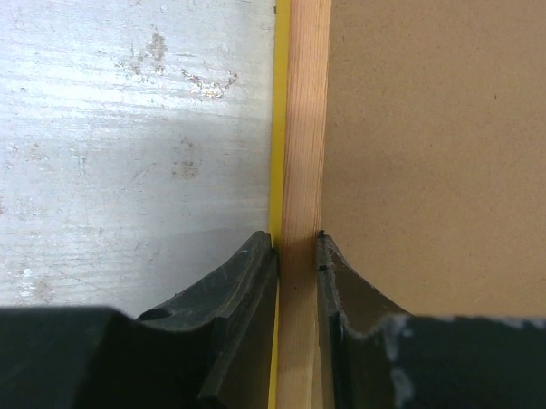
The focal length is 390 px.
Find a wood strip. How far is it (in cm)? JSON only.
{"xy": [301, 334], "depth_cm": 15.1}
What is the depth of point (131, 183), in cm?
14.0
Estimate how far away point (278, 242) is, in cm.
14.5
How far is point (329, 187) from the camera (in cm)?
15.4
